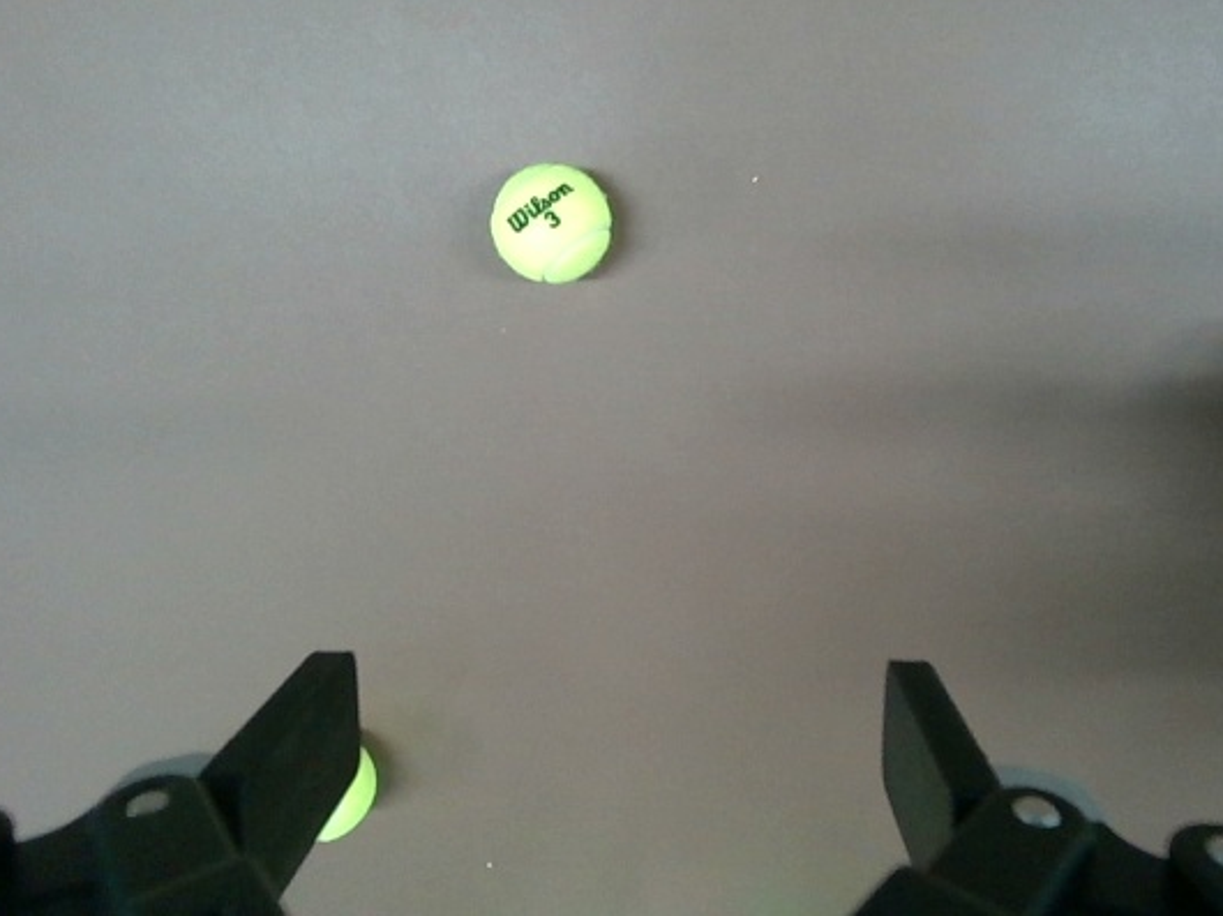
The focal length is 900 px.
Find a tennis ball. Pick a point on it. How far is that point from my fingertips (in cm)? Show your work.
Where the fingertips would meet: at (622, 710), depth: about 16.4 cm
Tennis ball: at (550, 213), depth: about 49.7 cm
Forward = object depth - fingertip depth = 49.7 - 16.4 = 33.3 cm
Right of the fingertips: about -6.1 cm
Down from the fingertips: about -15.0 cm
Total distance = sqrt(forward^2 + right^2 + down^2) = sqrt(33.3^2 + (-6.1)^2 + (-15.0)^2) = 37.0 cm
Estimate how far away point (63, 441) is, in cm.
59.6
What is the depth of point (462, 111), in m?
0.541
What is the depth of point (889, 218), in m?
0.546
